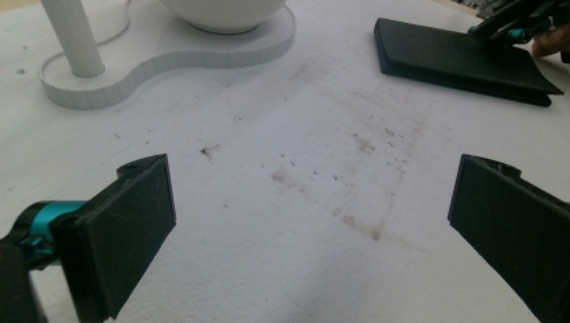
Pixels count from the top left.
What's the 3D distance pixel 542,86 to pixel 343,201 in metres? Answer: around 0.277 meters
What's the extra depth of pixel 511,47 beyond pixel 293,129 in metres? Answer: around 0.136 meters
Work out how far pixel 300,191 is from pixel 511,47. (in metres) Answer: around 0.357 meters
